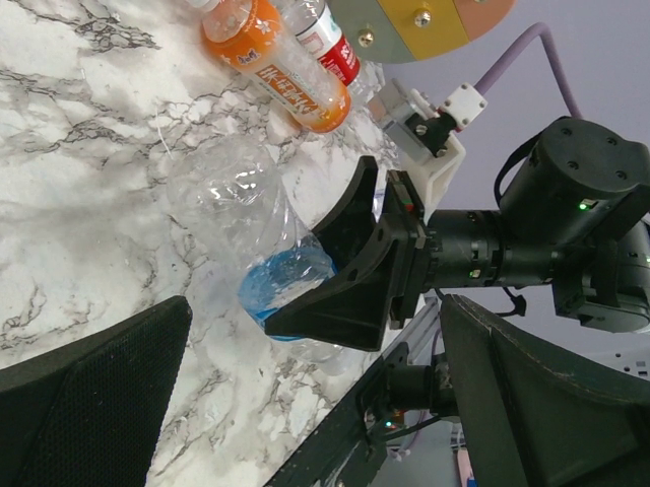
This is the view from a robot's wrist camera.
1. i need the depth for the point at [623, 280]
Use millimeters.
It's 285 millimeters away.
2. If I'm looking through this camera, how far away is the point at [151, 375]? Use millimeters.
Depth: 118 millimeters.
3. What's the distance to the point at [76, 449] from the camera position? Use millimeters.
83 millimeters from the camera.
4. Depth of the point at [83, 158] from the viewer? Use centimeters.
Estimated at 27.9 centimeters.
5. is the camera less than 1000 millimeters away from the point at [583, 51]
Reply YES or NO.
YES.
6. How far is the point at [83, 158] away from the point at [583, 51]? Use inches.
30.2 inches
